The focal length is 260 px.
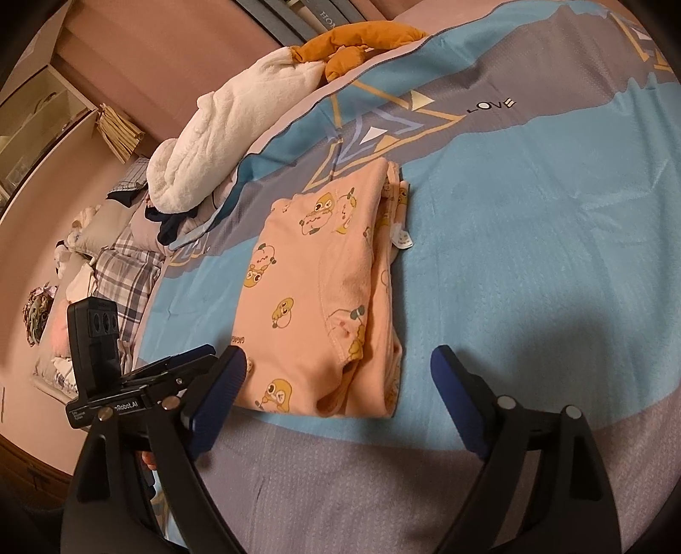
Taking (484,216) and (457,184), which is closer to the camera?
(484,216)

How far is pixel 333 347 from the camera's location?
0.495 feet

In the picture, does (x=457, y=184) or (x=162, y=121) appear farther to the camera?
(x=162, y=121)

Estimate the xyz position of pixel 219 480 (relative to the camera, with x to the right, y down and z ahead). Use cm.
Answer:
(-11.6, 19.1, 17.0)

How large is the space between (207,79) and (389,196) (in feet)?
4.269

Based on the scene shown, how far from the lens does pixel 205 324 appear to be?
34.3 centimetres

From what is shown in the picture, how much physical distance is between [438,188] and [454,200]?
21mm

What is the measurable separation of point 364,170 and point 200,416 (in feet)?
0.668

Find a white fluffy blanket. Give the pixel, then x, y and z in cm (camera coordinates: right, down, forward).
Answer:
(221,141), at (-24.5, -27.8, 43.6)

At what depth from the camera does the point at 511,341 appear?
10.7 centimetres

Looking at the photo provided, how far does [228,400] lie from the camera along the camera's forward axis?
85 millimetres

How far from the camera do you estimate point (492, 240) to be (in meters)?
0.141

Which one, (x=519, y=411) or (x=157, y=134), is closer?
(x=519, y=411)

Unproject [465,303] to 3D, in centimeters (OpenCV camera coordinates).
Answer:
(6.9, 1.4, 13.5)

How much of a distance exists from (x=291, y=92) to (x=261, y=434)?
22.17 inches

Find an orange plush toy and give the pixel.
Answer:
[357, 41]

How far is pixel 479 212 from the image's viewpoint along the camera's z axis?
6.13 inches

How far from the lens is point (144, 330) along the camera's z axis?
56.4cm

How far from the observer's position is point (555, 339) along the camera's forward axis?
0.092 m
